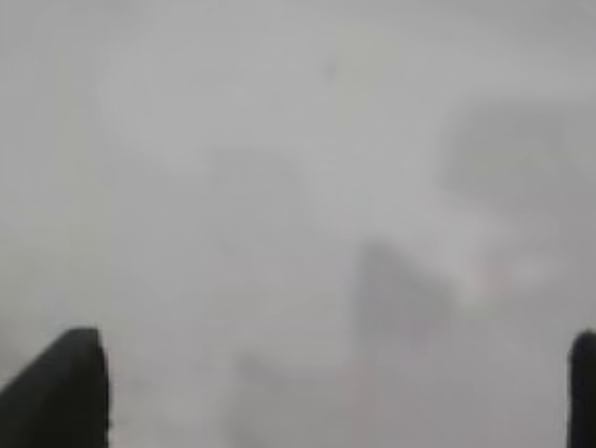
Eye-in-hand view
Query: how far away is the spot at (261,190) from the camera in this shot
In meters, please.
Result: About 0.294 m.
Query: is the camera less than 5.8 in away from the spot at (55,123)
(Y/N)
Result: N
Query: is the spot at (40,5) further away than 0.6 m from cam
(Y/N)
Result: N
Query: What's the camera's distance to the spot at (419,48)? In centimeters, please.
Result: Approximately 28.4 cm.
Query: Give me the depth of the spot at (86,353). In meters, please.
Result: The spot at (86,353) sits about 0.115 m away.
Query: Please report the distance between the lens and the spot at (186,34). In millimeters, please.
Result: About 305 mm from the camera.
